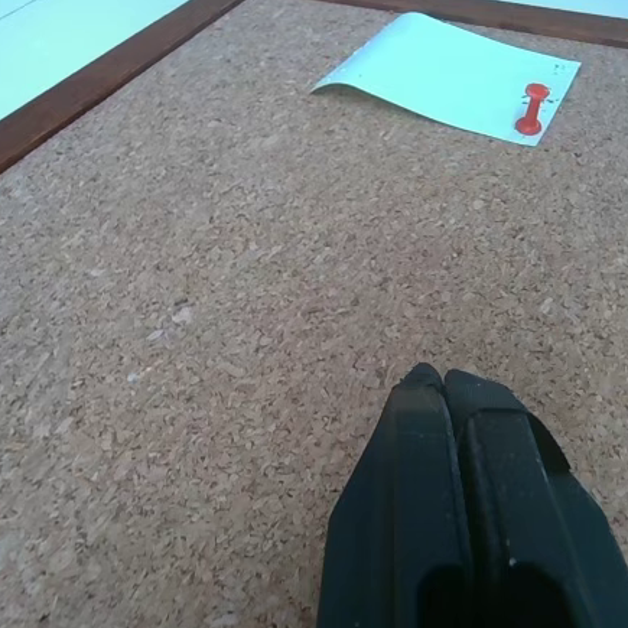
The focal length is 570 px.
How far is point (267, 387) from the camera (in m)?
0.108
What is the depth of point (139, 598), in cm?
8.5
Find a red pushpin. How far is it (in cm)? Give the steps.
Position in the image: (530, 111)
Edge pixels: (526, 136), (538, 82)
Size in the image = √((538 − 526)² + (136 − 82)²) = 55 px
Real size ≈ 1.6 cm
Distance = focal length × real size ÷ size in the image = 570 × 1.6 ÷ 55 = 16.6 cm
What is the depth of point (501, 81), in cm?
17.9
